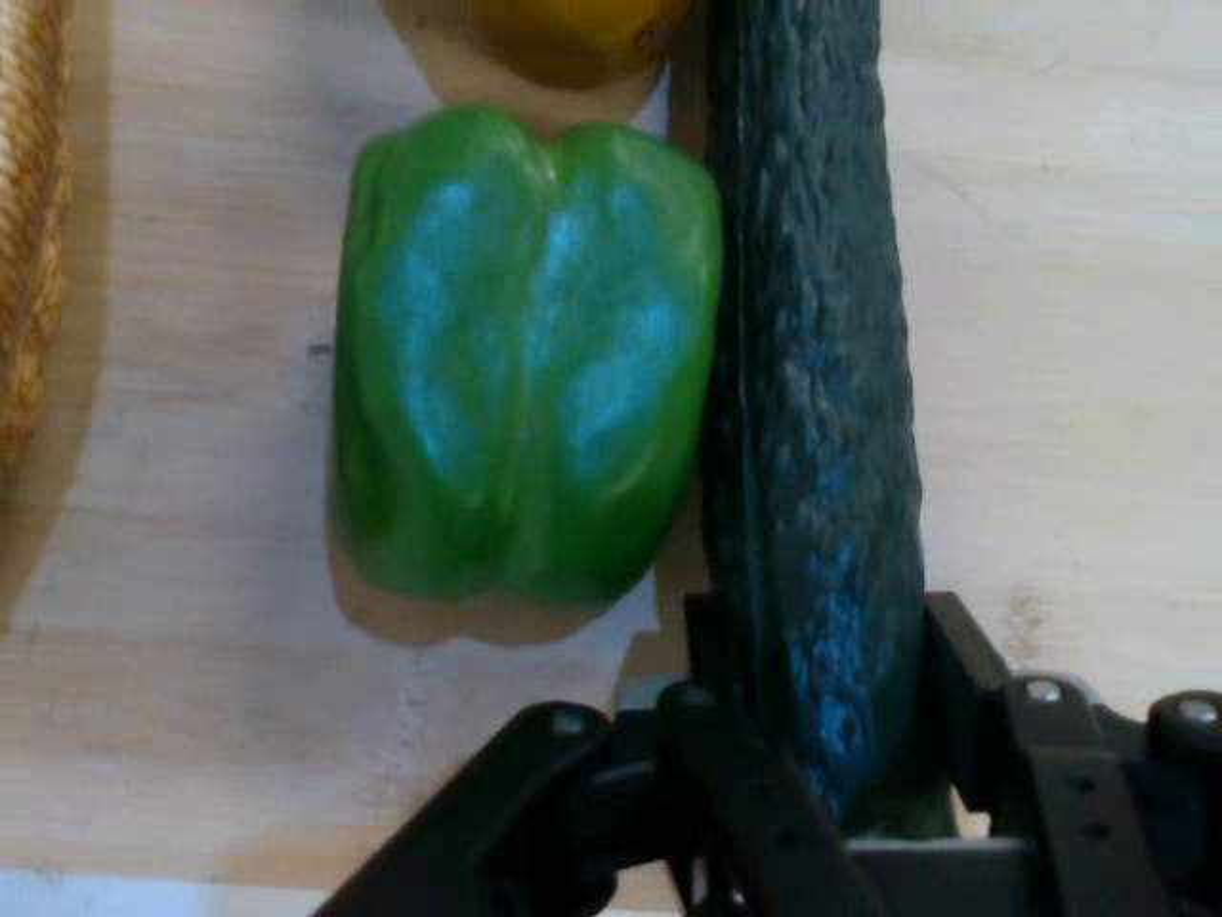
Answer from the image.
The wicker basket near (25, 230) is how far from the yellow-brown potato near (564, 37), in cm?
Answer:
10.2 centimeters
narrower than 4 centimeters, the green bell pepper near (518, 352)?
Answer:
nope
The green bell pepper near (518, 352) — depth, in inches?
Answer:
7.0 inches
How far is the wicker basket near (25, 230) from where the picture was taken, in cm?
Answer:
17.5 centimeters
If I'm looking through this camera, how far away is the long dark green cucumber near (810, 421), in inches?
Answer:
6.6 inches
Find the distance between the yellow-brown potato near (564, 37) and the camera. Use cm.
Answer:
22.0 centimeters
